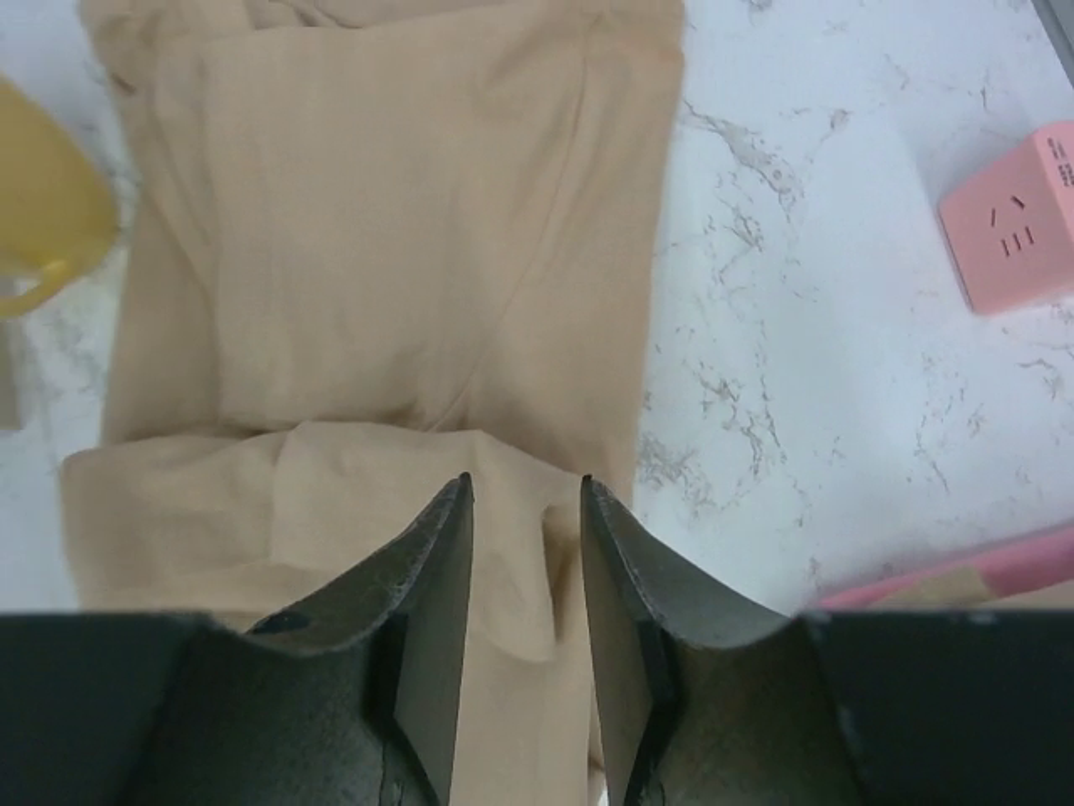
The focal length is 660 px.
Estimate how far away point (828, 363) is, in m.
0.298
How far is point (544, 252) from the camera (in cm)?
29.4
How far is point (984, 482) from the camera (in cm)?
28.8
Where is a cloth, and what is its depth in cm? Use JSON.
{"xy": [386, 294], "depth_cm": 29.7}
